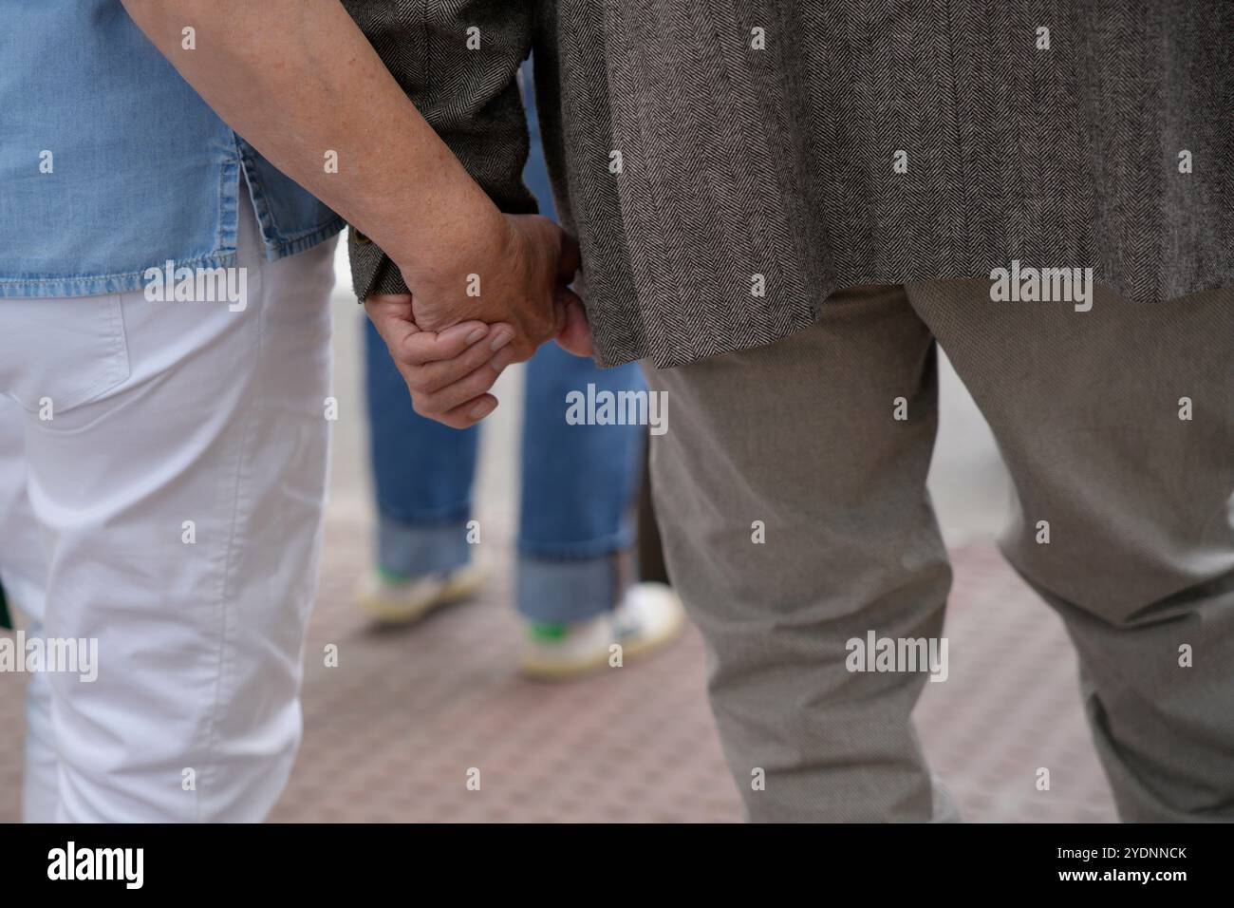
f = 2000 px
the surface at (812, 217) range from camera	6.3ft
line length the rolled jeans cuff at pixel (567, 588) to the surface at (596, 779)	1.2ft
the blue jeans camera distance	9.7ft
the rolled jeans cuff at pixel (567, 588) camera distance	9.8ft
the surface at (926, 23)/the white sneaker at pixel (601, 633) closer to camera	the surface at (926, 23)
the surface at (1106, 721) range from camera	7.0ft
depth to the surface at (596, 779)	8.9ft
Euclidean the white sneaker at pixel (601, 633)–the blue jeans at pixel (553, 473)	0.9ft
